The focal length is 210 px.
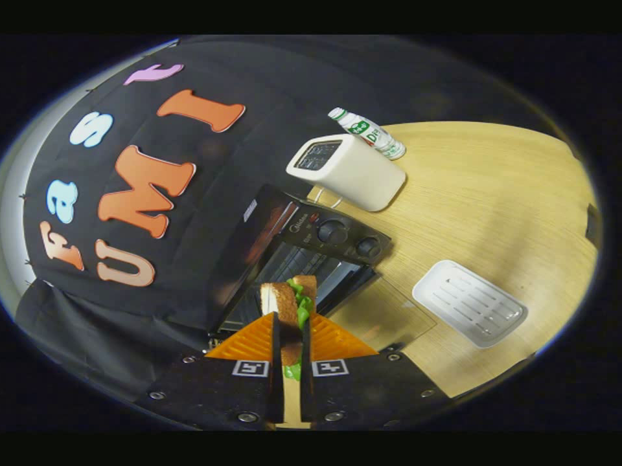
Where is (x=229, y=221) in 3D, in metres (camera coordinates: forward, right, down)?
(0.678, -0.275, -0.048)

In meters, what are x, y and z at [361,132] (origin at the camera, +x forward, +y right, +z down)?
(0.367, 0.104, -0.227)

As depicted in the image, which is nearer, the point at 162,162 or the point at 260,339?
the point at 260,339

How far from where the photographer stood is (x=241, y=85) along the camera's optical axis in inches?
18.49

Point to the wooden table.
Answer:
[493,194]

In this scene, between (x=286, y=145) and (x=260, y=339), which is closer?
(x=260, y=339)

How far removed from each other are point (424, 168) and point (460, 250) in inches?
7.35

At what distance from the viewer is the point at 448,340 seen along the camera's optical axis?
18.6 centimetres

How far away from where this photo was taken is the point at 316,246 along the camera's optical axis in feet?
0.85

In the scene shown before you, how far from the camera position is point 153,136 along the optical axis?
45.1 centimetres

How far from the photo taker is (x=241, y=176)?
624 mm

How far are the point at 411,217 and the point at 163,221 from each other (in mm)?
711

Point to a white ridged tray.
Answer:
(468, 302)

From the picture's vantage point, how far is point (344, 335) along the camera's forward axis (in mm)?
101

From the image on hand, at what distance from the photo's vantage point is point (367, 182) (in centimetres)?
33.3

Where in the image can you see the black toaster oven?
(318,249)

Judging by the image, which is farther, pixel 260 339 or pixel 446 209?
pixel 446 209

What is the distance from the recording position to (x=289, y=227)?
237 mm

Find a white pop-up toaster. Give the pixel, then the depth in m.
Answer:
[350,169], 0.315 m

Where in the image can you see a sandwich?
[295,301]

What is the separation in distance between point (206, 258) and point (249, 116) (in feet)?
1.92

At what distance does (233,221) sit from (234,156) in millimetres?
246
